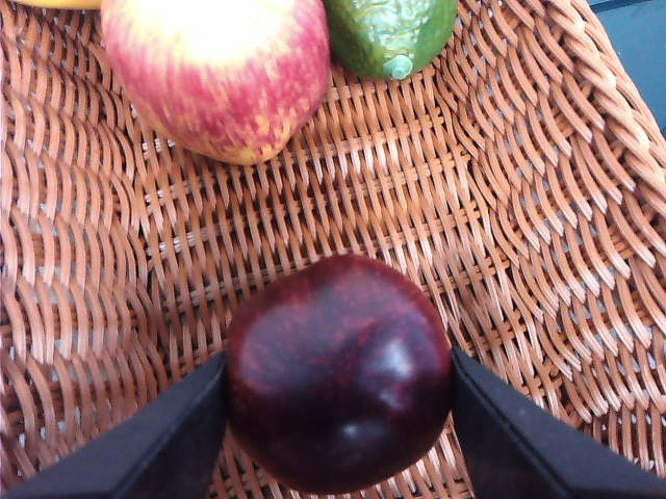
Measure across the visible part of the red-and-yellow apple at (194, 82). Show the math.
Actual size ≈ 6.5 cm
Edge pixels: (122, 82), (328, 82)
Size in the image = 328 - 122 = 206 px
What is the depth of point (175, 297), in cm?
17.3
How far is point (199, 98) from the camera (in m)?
0.14
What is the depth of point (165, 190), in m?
0.18
